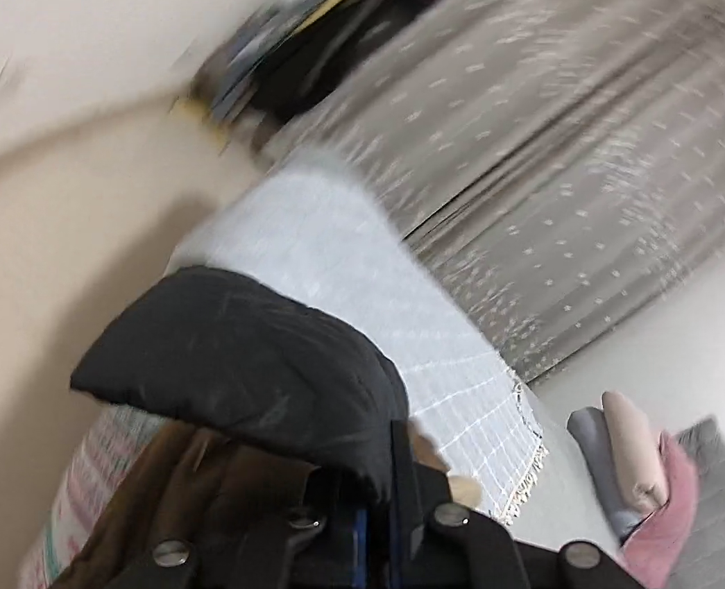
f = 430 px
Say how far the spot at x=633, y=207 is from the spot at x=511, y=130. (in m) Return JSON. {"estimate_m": 0.77}
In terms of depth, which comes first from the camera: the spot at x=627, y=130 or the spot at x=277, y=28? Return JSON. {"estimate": "spot at x=277, y=28"}
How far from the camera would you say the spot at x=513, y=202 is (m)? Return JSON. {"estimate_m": 1.93}
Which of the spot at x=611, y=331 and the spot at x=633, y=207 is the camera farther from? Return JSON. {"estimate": "spot at x=611, y=331"}
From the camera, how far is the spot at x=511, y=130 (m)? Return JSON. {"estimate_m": 1.78}
